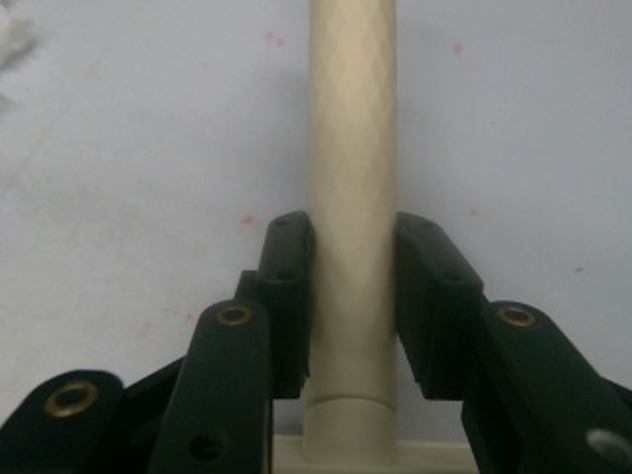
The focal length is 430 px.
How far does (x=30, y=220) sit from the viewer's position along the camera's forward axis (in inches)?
5.63

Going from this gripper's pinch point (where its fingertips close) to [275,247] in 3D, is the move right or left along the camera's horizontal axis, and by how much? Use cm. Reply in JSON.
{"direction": "left", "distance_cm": 1.7}

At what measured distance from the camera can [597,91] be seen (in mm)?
162

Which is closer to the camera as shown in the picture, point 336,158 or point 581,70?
point 336,158

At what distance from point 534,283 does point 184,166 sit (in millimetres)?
121

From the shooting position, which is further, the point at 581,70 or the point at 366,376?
the point at 581,70

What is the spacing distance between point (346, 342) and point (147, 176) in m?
0.099

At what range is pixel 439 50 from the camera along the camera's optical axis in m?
0.171

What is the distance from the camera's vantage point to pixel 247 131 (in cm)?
15.6

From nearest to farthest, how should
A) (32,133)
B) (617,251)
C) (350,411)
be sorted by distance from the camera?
(350,411) → (617,251) → (32,133)

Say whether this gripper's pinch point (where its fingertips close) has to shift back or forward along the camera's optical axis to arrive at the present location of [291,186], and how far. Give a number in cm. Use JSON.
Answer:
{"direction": "forward", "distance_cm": 3.5}

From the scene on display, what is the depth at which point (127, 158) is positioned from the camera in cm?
15.2

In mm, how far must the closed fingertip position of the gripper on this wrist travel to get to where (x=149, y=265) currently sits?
66

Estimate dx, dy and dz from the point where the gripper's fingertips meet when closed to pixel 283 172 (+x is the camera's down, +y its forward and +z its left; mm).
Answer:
(-29, 37, 20)

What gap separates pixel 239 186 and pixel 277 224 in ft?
0.170

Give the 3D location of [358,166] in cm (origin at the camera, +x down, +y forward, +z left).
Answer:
(-1.5, 9.2, -0.9)

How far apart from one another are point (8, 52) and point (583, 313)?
0.232 meters

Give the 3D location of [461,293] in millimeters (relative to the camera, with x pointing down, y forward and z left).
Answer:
(10, 74, -25)

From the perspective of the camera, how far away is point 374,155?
0.093m

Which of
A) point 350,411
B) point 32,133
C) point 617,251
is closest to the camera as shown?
point 350,411

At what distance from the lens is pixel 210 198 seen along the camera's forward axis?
14.6 cm

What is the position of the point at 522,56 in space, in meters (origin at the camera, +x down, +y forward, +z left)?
(-0.072, 0.169, -0.082)

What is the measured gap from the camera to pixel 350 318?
0.293ft

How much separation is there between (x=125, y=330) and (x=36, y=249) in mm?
43

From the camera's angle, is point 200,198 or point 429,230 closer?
point 429,230

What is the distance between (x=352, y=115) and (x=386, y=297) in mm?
40

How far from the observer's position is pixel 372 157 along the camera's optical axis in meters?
0.093
